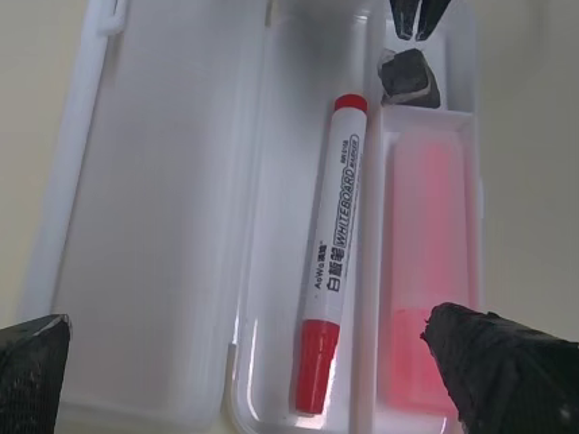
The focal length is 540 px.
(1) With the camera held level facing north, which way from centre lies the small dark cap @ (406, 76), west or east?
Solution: east
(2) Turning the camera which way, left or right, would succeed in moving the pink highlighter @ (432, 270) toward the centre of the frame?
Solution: right
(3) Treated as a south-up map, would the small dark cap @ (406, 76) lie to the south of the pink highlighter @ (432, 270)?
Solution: yes
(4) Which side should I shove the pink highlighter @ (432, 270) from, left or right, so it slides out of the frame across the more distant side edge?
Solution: right
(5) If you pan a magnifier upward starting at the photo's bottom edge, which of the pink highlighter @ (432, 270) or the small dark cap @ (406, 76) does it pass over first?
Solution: the pink highlighter
